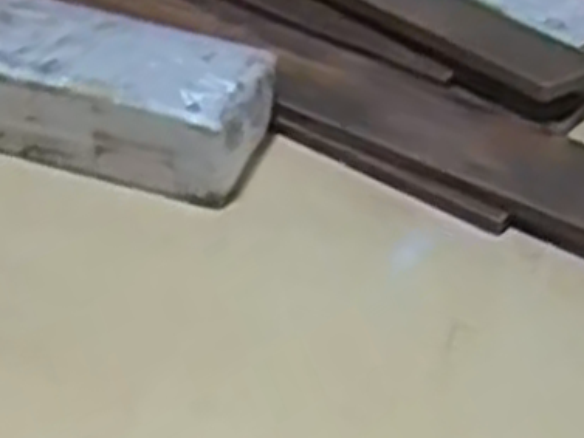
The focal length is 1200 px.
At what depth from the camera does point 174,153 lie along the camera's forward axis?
2.346ft

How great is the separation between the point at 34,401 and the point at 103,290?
8.6cm

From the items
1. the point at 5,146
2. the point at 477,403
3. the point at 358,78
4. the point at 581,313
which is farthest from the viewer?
the point at 358,78

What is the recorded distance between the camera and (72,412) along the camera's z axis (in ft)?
1.93

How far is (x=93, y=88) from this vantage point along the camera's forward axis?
708mm

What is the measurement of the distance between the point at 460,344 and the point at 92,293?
0.20m

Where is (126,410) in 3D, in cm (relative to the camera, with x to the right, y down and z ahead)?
(-8.1, 9.3, 58.8)

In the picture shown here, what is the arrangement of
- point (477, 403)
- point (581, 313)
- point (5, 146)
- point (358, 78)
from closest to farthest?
point (477, 403), point (581, 313), point (5, 146), point (358, 78)

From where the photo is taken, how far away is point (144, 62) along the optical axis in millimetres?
744

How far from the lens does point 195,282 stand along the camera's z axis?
0.67 meters

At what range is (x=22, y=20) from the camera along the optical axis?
766mm

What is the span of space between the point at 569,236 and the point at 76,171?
0.30 meters

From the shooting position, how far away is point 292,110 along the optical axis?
802mm

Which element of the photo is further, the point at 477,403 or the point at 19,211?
the point at 19,211

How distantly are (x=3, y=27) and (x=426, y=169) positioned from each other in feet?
0.93

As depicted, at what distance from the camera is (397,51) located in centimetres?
84.6

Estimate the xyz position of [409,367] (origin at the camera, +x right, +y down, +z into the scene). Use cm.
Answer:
(6.1, 7.7, 63.0)

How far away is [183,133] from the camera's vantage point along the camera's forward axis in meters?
0.71

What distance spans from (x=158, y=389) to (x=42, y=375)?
62 millimetres

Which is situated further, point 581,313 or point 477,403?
point 581,313

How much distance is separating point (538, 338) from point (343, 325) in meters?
0.11

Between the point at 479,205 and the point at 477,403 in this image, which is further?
the point at 479,205

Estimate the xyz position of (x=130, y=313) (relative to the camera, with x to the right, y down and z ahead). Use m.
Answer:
(-0.086, 0.050, 0.643)
